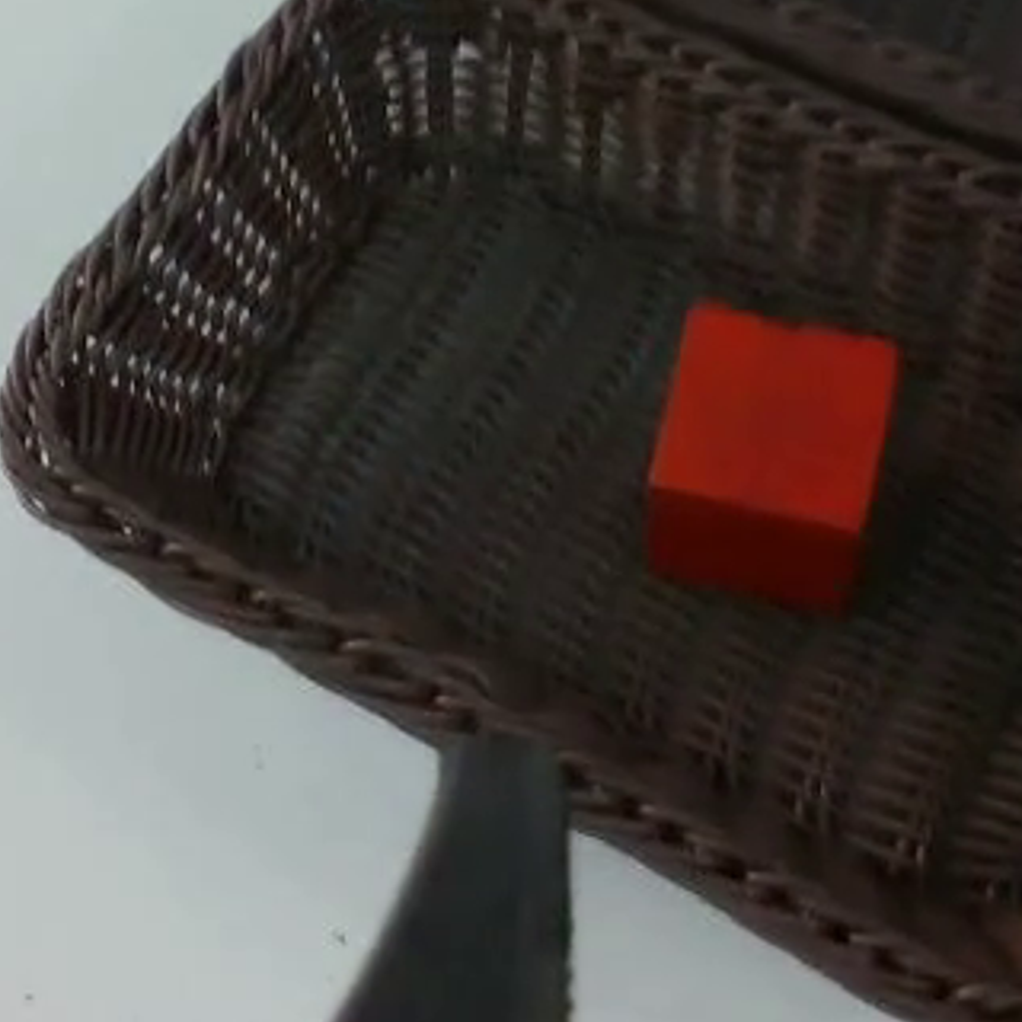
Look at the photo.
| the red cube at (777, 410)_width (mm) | 48 |
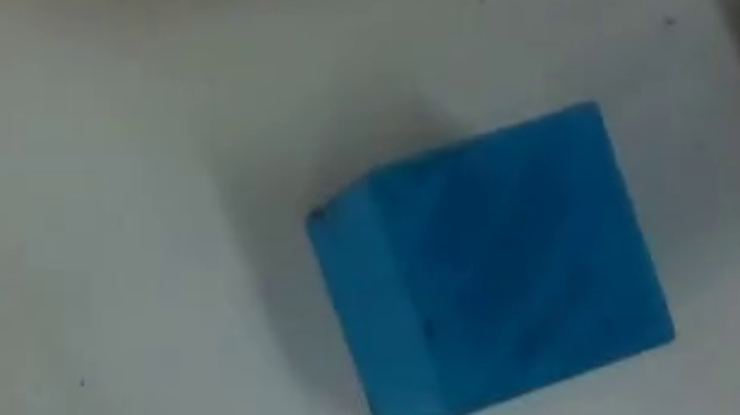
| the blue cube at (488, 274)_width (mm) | 64 |
